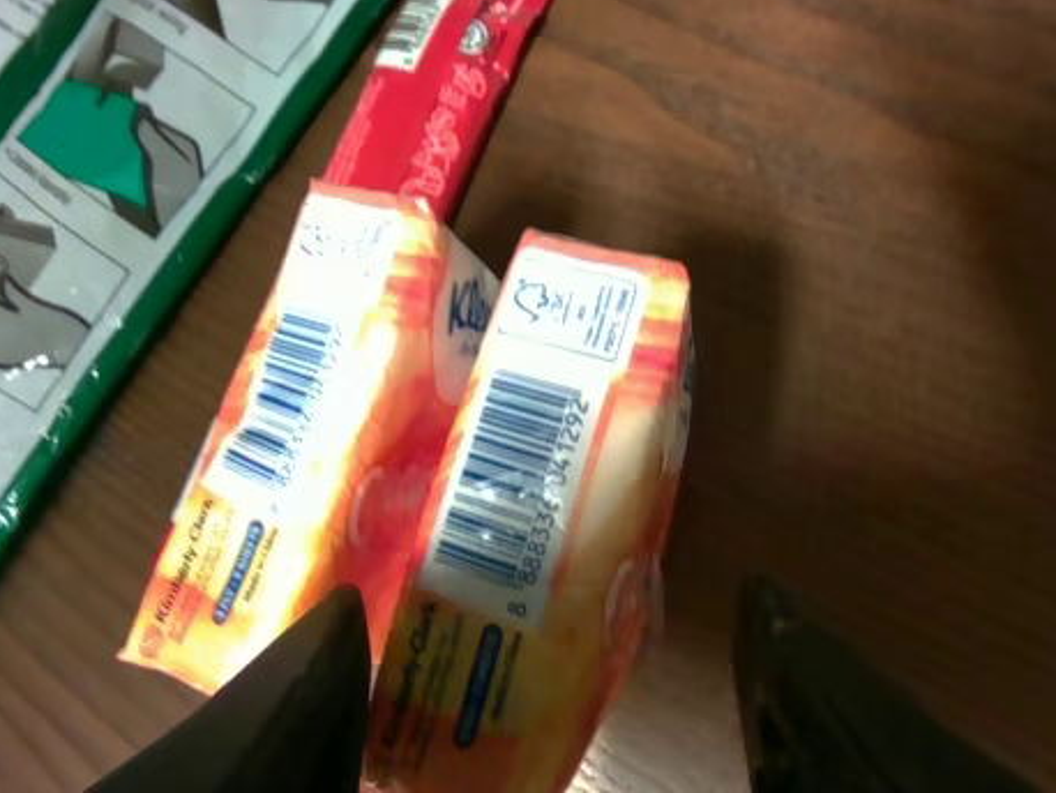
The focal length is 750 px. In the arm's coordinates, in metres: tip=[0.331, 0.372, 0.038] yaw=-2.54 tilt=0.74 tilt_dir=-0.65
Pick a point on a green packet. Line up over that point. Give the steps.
Green packet: pixel (3, 296)
Where the gripper would land: (535, 649)
Offset right in the picture ≈ -0.134 m
Offset up in the picture ≈ 0.069 m
Picture right, in the arm's axes = (cos(yaw), sin(yaw)) = (cos(-2.54), sin(-2.54)) = (-0.824, -0.566)
Picture up, in the arm's axes = (-sin(yaw), cos(yaw)) = (0.566, -0.824)
Move = offset right * picture right + offset up * picture up = -0.134 * (-0.824, -0.566) + 0.069 * (0.566, -0.824) = (0.149, 0.019) m
New position = tip + move = (0.331, 0.372) + (0.149, 0.019) = (0.480, 0.391) m
Distance to move = sqrt(0.149^2 + 0.019^2) = 0.150 m
Lined up before the move (within 0.02 m)? 0.150 >= 0.02, so no
